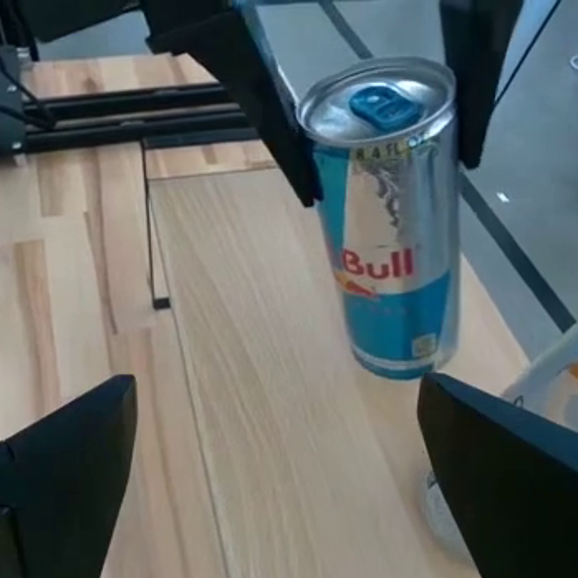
How wide do my fingers need to spread to hold the slim silver-and-blue can at (x=388, y=224)? Reply in plain English. -> Around 0.050 meters, I'd say.
